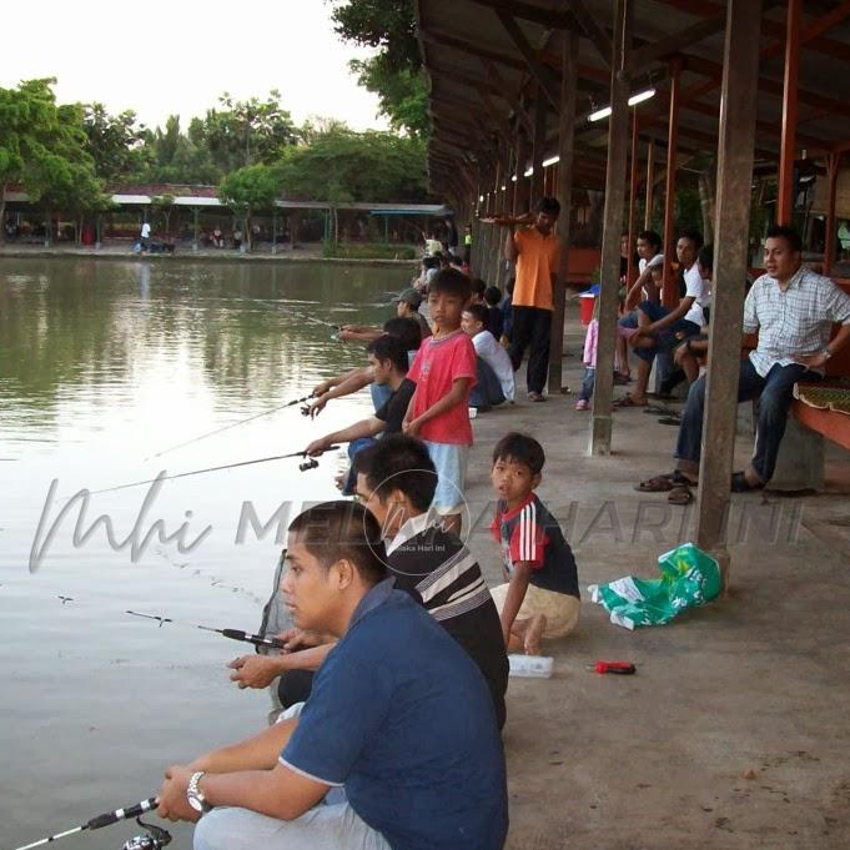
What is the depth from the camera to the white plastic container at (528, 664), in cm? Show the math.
Edge pixels: (509, 663), (553, 667)
True size across the line of sight ≈ 14.9 cm
Apparent size = √((553 − 509)² + (667 − 663)²) = 44 px
Focal length ≈ 1400 px
Distance from the camera = focal length × true size ÷ apparent size = 1400 × 14.9 ÷ 44 = 474.1 cm
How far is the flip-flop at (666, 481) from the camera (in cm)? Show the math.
Edge pixels: (636, 489), (694, 479)
True size across the line of sight ≈ 32.0 cm
Apparent size = √((694 − 636)² + (489 − 479)²) = 59 px
Distance from the camera = focal length × true size ÷ apparent size = 1400 × 32.0 ÷ 59 = 759.3 cm
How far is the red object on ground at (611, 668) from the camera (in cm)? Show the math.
Edge pixels: (592, 667), (636, 669)
True size across the line of sight ≈ 14.8 cm
Apparent size = √((636 − 592)² + (669 − 667)²) = 44 px
Distance from the camera = focal length × true size ÷ apparent size = 1400 × 14.8 ÷ 44 = 470.9 cm
